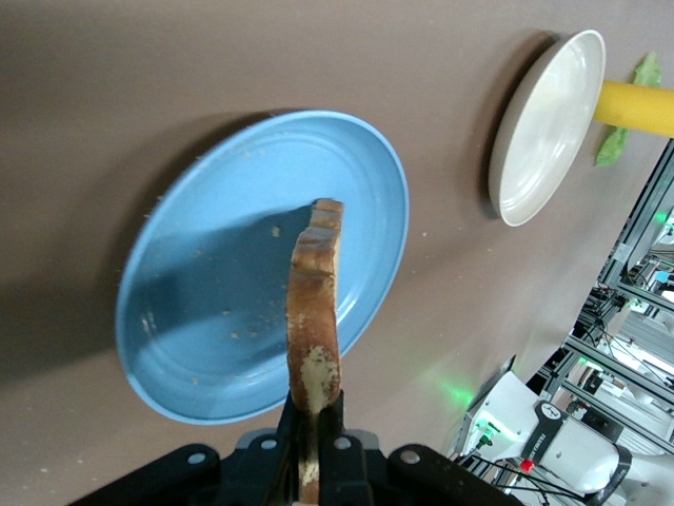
(1) Distance of the spot at pixel (x=577, y=268) from the lens? (in meters) Reply in plain English.
Solution: Measured from the camera, the spot at pixel (x=577, y=268) is 1.042 meters away.
(2) Distance of the spot at pixel (x=605, y=42) from the lens? (in meters) Reply in plain English.
Solution: Measured from the camera, the spot at pixel (x=605, y=42) is 0.493 meters away.
(3) Distance of the spot at pixel (x=7, y=341) from the lens? (in meters) Reply in plain English.
Solution: Measured from the camera, the spot at pixel (x=7, y=341) is 0.175 meters away.
(4) Distance of the spot at pixel (x=397, y=61) from the lens? (in meters) Reply in plain English.
Solution: Measured from the camera, the spot at pixel (x=397, y=61) is 0.264 meters away.
(5) Distance of the spot at pixel (x=481, y=472) from the lens? (in meters) Reply in plain English.
Solution: Measured from the camera, the spot at pixel (x=481, y=472) is 0.961 meters away.
(6) Distance of the spot at pixel (x=347, y=78) from the lens? (in meters) Reply in plain English.
Solution: Measured from the camera, the spot at pixel (x=347, y=78) is 0.242 meters away.
(7) Roughly how far is the spot at pixel (x=7, y=341) from the spot at pixel (x=605, y=42) in the actual scene? (in meters) Reply in plain English.
Solution: A string stretched from the spot at pixel (x=7, y=341) to the spot at pixel (x=605, y=42) would measure 0.638 meters.
(8) The spot at pixel (x=431, y=399) — depth? (in meters) Reply in plain English.
Solution: Seen from the camera, the spot at pixel (x=431, y=399) lies at a depth of 0.642 meters.
